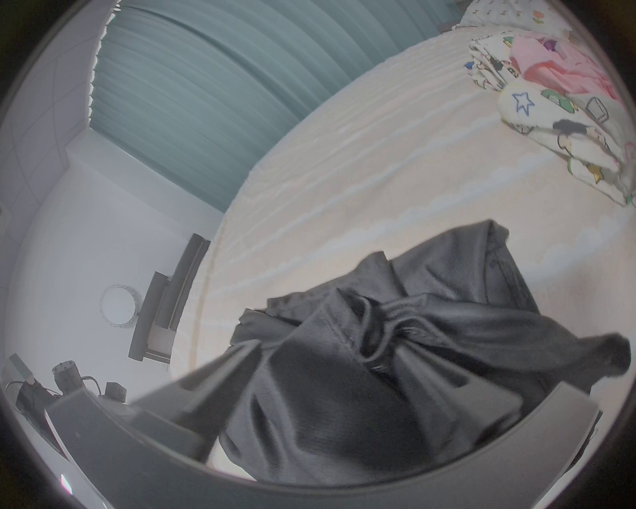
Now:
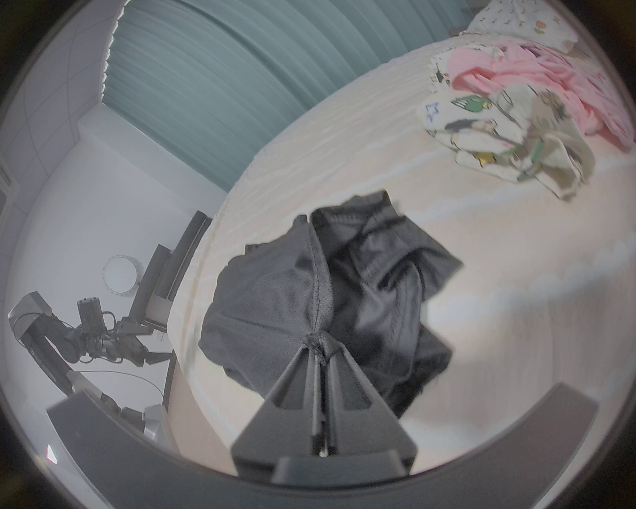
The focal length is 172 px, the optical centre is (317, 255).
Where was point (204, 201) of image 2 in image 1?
[200, 224]
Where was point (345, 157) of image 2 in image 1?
[397, 157]
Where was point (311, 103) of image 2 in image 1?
[305, 112]
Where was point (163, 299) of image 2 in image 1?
[164, 329]
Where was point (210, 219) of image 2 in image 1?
[207, 241]
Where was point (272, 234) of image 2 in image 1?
[304, 277]
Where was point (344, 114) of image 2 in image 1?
[361, 111]
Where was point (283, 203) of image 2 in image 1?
[309, 226]
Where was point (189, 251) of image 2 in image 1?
[188, 276]
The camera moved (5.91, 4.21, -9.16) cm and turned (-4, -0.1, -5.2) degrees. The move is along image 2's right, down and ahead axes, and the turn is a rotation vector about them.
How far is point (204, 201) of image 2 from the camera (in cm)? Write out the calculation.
In image 1: (200, 224)
Lens distortion: too large to triangulate
Depth by eye ≈ 202.5 cm
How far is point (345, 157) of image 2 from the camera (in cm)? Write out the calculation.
In image 1: (397, 157)
Lens distortion: too large to triangulate
Depth by eye ≈ 25.6 cm
